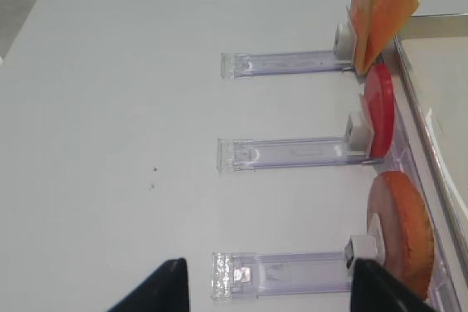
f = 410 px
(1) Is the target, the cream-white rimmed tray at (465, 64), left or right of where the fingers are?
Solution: right
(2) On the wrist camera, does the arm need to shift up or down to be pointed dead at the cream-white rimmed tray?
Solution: up
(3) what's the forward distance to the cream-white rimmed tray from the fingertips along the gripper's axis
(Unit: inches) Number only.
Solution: 15.0
